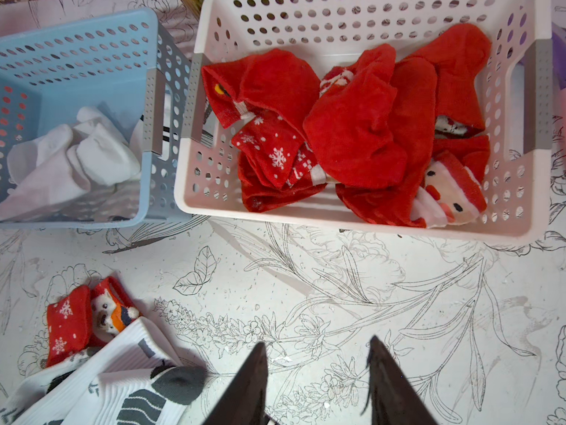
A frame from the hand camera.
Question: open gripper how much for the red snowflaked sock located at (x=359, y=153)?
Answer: Approx. 7.3 cm.

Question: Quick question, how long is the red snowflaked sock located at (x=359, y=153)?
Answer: Approx. 11.5 cm.

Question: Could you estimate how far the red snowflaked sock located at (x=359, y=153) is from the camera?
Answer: Approx. 20.1 cm.

